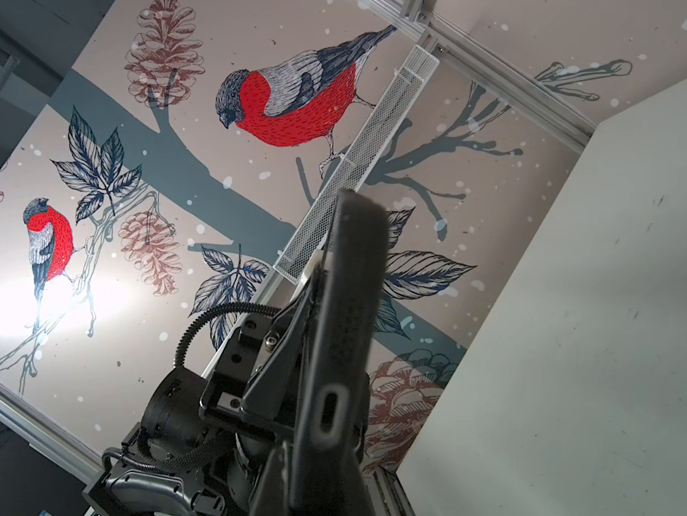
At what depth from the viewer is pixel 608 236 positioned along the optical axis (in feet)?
1.75

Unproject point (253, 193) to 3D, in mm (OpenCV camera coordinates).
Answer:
(-183, -122, 742)

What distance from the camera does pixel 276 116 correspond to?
751mm

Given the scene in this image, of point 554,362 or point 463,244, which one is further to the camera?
point 463,244

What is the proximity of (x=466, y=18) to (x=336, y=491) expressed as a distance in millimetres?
828

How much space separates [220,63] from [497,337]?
0.71m

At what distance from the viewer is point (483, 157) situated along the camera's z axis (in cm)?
78.6

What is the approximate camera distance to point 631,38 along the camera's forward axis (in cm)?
59.1

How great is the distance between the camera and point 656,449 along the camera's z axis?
33.1 cm

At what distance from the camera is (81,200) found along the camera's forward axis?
706 millimetres

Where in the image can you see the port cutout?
(330,404)

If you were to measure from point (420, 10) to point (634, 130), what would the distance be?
0.41 meters

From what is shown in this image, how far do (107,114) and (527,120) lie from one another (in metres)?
0.85

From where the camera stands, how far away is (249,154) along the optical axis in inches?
29.30

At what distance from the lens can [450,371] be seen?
763 mm

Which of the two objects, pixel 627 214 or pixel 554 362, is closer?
pixel 554 362

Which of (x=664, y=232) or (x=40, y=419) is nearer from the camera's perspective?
(x=664, y=232)

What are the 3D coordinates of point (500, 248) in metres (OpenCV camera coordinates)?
(0.308, -0.019, 0.781)
